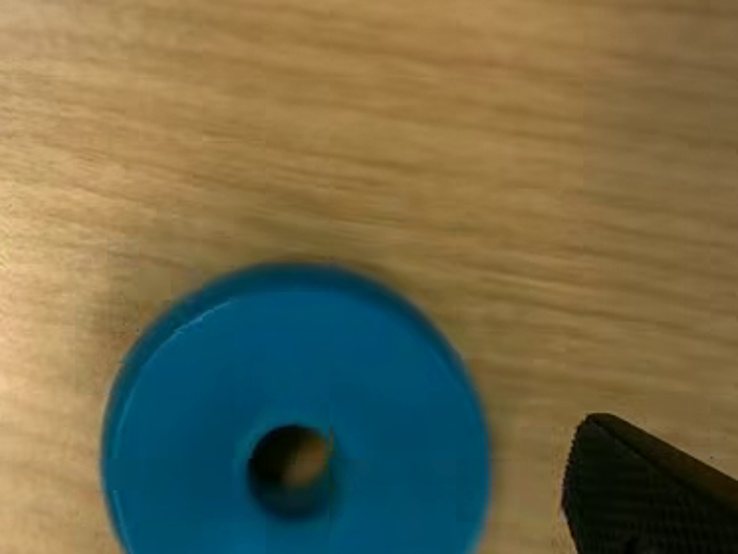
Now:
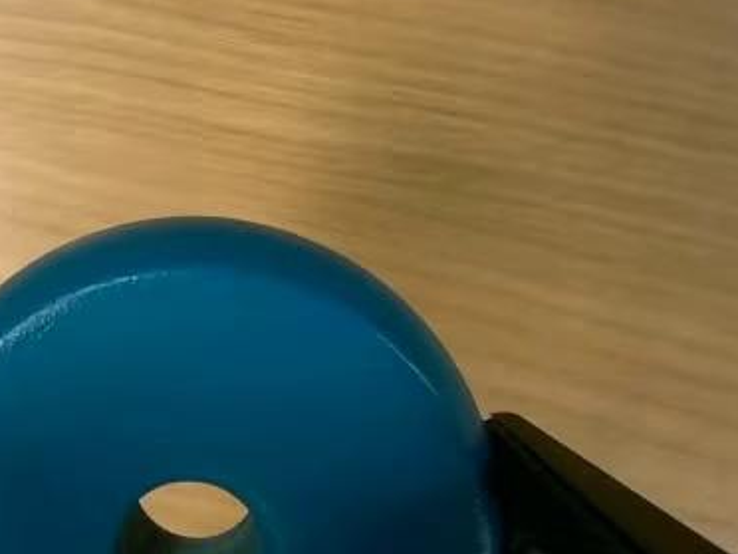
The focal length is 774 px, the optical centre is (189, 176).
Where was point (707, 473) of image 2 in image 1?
out of view
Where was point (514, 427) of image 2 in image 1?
on the gripper
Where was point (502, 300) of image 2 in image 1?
out of view
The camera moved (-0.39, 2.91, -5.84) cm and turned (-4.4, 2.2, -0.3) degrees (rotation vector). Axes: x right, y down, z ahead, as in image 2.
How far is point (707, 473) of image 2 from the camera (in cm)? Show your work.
Match in image 1: out of view, so can't triangulate
Depth ≈ 20.7 cm
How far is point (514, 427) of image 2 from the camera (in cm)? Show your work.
Match in image 1: it moves with the camera, so can't triangulate
Depth ≈ 8.2 cm
